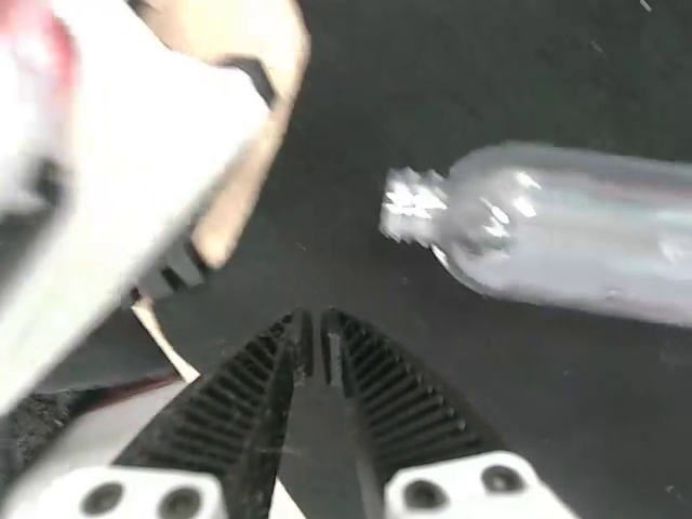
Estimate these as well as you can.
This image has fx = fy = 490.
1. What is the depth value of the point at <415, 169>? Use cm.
15.3 centimetres
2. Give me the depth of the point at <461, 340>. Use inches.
7.1 inches
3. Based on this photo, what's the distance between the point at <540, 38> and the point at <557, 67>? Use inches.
0.4 inches
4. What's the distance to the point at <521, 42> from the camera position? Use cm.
13.6 centimetres
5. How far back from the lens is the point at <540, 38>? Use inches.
5.3 inches
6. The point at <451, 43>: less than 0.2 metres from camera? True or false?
true
